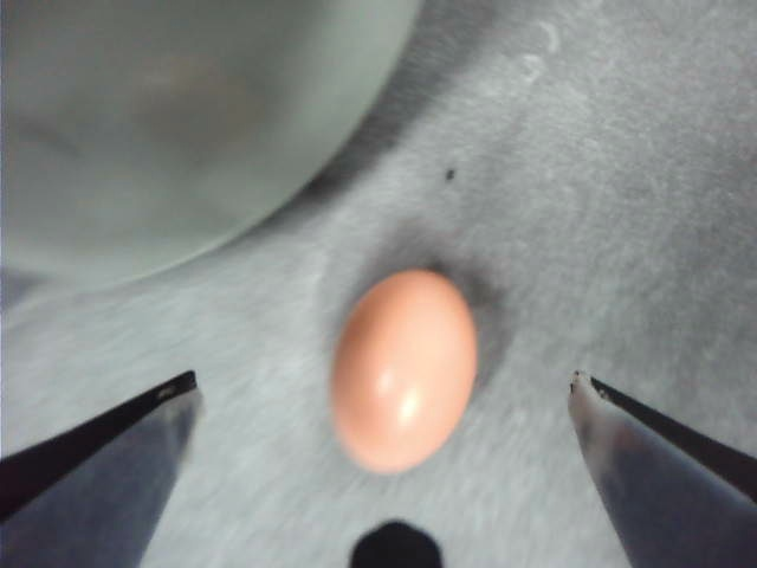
Q1. How big is the egg along its longest side, in millimeters? Just the number.
A1. 62

Q2. the egg, width
In millimeters, please. Just the number.
A2. 43

Q3. Need depth of the egg from the camera. In millimeters, please. Just the number.
A3. 152

